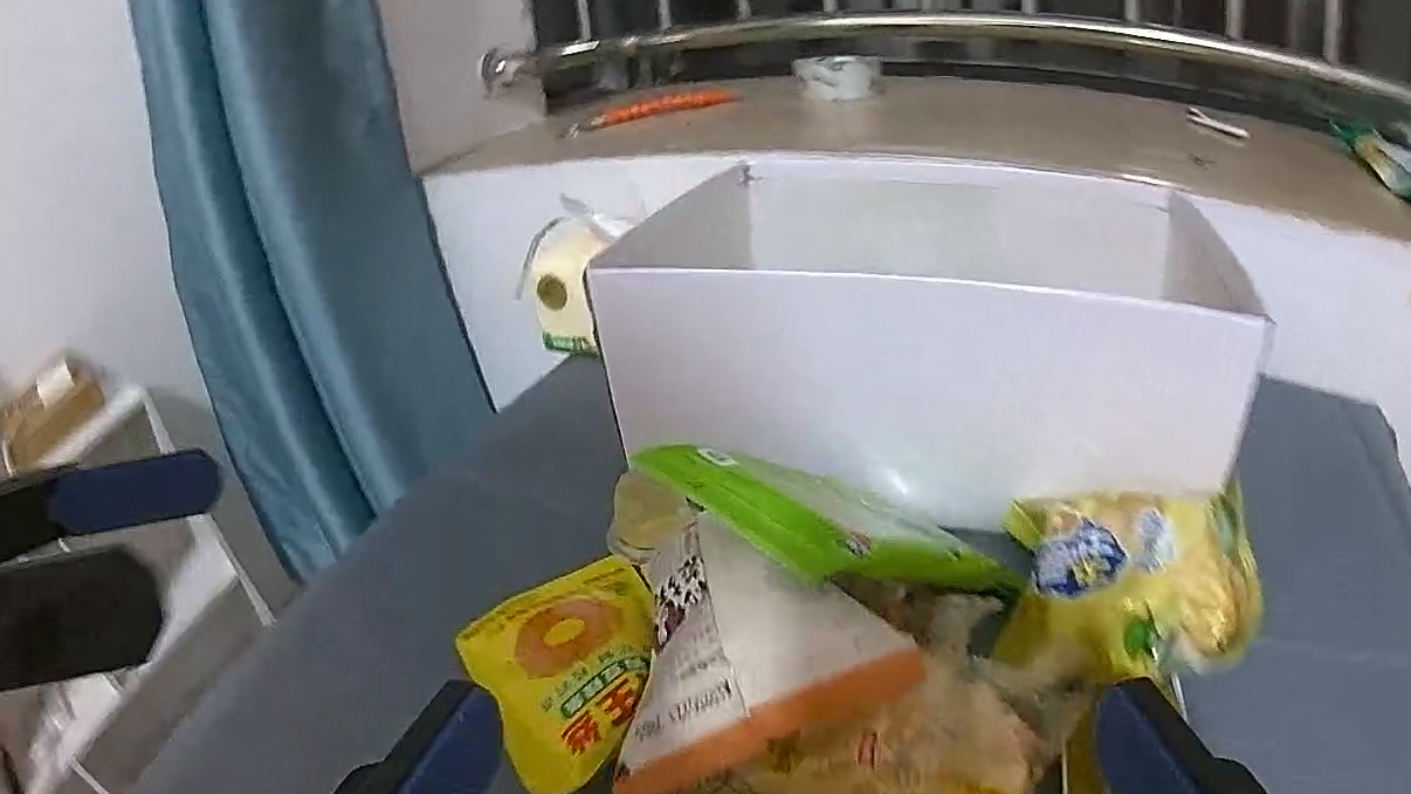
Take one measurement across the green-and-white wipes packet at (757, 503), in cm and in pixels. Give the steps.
Physical size ≈ 12.2 cm
Edge pixels: (634, 455), (978, 591)
Size in pixels = √((978 − 634)² + (591 − 455)²) = 370 px
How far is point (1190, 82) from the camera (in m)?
0.740
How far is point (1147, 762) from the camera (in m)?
0.086
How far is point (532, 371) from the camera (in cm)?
72.1
